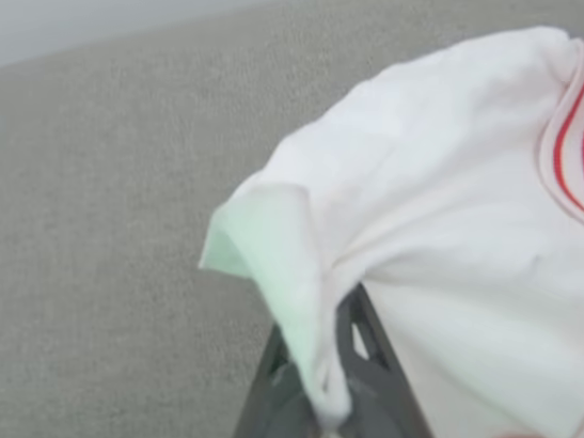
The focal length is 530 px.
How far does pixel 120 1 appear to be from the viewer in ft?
1.589

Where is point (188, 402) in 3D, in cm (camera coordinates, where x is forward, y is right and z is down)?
(24.1, -4.6, 8.3)

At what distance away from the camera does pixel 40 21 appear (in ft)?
1.617

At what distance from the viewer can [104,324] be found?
27.2 cm

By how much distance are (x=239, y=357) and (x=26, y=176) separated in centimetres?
19.7

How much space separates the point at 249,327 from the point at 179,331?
3.5cm

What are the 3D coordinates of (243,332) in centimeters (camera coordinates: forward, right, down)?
(25.4, -2.3, 5.5)

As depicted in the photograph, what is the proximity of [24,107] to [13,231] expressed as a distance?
111 mm

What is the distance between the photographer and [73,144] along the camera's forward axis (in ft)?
1.158

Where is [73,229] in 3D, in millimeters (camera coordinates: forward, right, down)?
(312, -126, 6)

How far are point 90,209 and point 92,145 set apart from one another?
0.053 meters

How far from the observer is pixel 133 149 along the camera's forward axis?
340 millimetres

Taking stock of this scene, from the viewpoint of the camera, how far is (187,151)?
33.0 cm

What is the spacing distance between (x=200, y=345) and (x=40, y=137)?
202 mm

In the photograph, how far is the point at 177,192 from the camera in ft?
1.023

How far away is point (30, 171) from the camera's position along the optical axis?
1.138 ft

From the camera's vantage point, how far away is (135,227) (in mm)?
303
